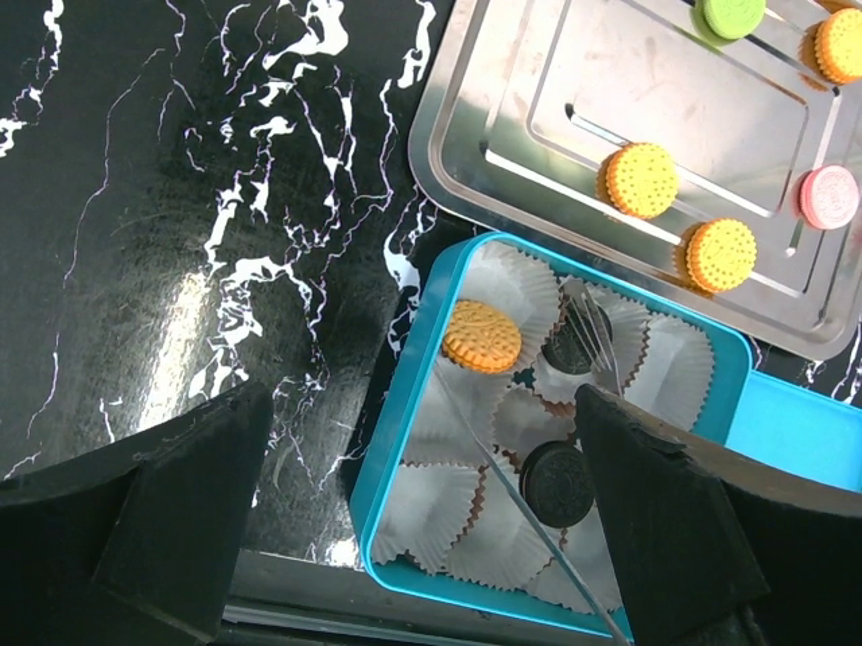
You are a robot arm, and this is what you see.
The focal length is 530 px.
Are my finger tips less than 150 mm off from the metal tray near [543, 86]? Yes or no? no
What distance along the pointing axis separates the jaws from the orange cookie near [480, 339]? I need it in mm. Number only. 97
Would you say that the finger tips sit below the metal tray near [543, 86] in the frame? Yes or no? yes
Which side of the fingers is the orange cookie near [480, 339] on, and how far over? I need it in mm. right 27
